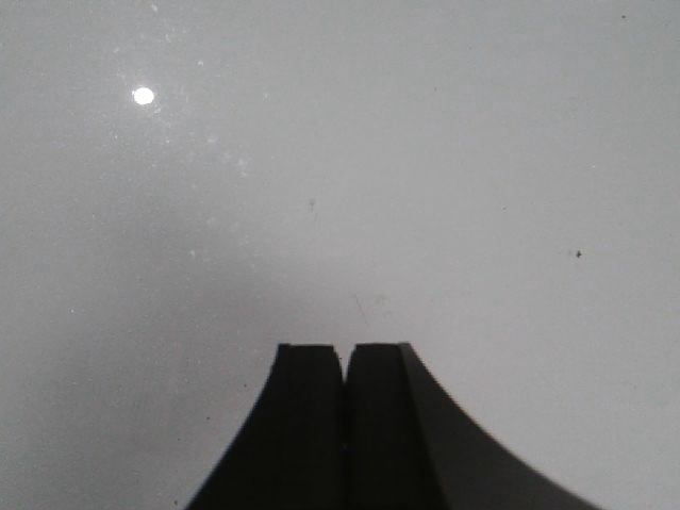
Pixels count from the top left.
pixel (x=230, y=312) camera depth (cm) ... 26
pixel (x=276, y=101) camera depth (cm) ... 29
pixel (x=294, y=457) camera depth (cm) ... 8
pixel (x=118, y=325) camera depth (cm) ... 25
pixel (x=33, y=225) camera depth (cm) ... 25
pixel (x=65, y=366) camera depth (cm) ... 24
